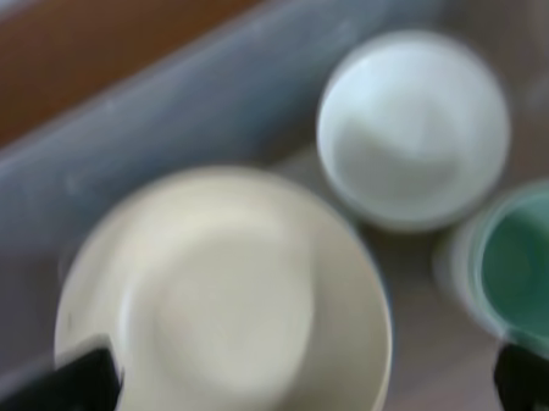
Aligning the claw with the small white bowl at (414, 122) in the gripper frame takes 76 mm right and 8 mm up.
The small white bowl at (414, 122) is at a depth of 292 mm.
